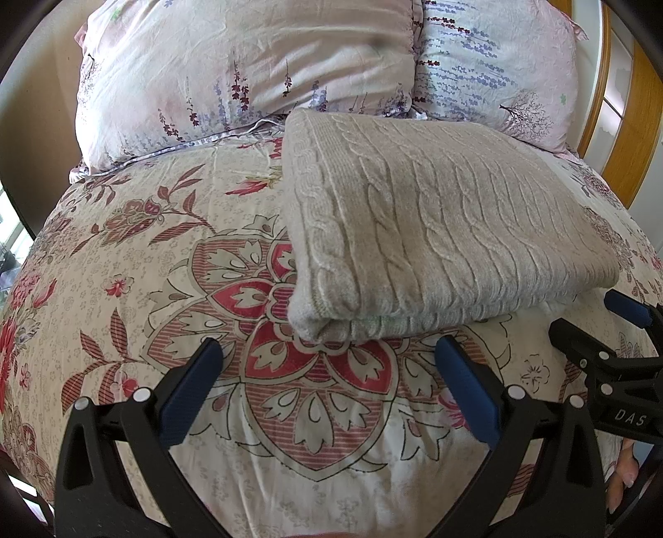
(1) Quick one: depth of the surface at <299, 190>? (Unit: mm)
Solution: 107 millimeters.
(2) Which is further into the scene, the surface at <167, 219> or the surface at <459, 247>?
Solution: The surface at <167, 219>.
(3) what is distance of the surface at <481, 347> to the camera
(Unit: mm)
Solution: 105 millimeters.
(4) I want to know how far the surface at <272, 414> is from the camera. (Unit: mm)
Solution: 90 millimeters.
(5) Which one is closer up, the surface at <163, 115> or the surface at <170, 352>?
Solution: The surface at <170, 352>.
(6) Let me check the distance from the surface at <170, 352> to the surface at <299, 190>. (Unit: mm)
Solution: 102 millimeters.
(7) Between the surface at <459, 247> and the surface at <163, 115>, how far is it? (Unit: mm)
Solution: 330 millimeters.
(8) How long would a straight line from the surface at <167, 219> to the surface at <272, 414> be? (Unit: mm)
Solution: 171 millimeters.
